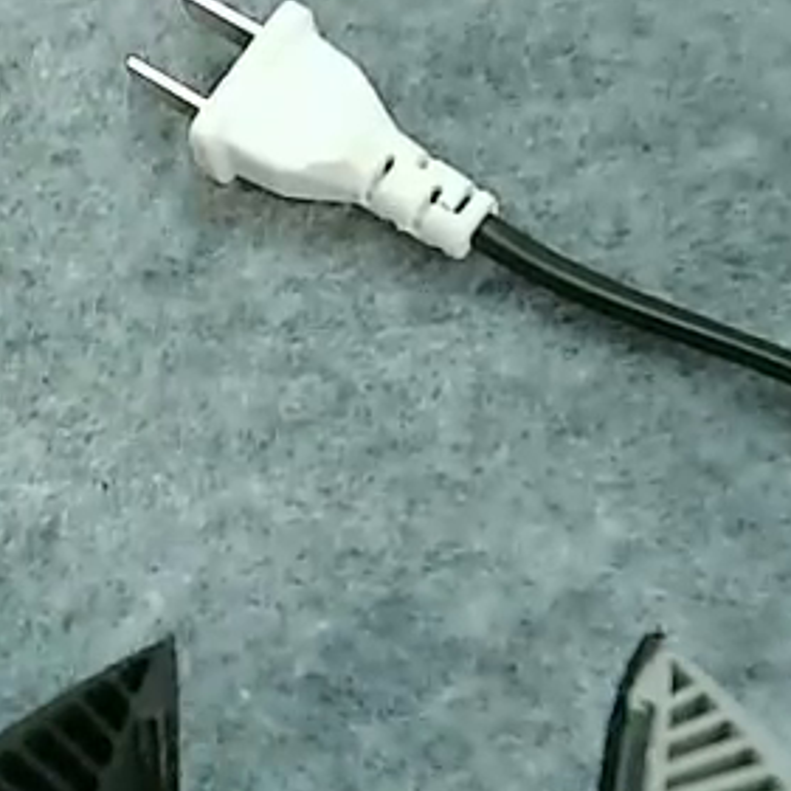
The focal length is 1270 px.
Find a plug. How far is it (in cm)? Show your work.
Position in the image: (299, 128)
Endpoints: (259, 186), (368, 80)
Apparent span = √((368 − 259)² + (186 − 80)²) = 152 px
Real span ≈ 1.9 cm
Distance from the camera = focal length × real span / apparent span = 1270 × 1.9 / 152 = 15.9 cm
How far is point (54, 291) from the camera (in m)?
0.176
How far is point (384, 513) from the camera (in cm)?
15.9
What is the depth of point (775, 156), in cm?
16.1
